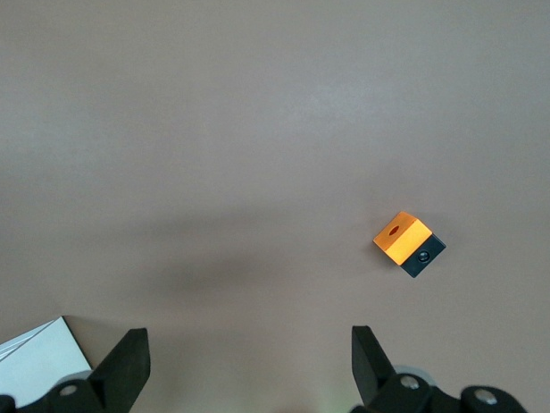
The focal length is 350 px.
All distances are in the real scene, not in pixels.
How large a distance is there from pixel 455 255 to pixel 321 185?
0.880 feet

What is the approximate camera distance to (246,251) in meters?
0.612

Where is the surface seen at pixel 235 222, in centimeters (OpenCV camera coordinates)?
(-6.9, 2.7, 60.4)

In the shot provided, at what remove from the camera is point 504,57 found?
1.810ft

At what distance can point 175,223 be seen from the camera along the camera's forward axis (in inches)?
23.84

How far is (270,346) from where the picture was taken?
64.1cm

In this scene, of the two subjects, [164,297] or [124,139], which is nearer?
[124,139]

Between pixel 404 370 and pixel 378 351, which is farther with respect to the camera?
pixel 404 370

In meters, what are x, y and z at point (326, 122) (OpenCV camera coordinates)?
(0.085, -0.139, 0.574)

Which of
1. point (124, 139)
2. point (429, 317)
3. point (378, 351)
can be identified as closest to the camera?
point (378, 351)

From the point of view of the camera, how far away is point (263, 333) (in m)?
0.637

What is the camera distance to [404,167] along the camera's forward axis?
22.98 inches

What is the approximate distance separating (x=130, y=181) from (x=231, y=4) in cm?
33.4

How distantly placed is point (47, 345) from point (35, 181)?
28.1 cm

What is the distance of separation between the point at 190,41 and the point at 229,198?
0.264 meters

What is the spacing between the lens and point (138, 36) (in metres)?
0.557

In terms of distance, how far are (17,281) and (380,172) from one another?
2.244 feet

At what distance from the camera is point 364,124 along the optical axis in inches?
22.59

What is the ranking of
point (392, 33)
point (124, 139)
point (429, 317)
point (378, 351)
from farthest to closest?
1. point (429, 317)
2. point (124, 139)
3. point (392, 33)
4. point (378, 351)

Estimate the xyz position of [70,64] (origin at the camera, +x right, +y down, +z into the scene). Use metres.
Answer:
(-0.338, -0.235, 0.566)

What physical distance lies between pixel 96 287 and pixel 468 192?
68.0 centimetres

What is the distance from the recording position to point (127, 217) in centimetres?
60.6

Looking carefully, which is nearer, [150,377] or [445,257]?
[445,257]
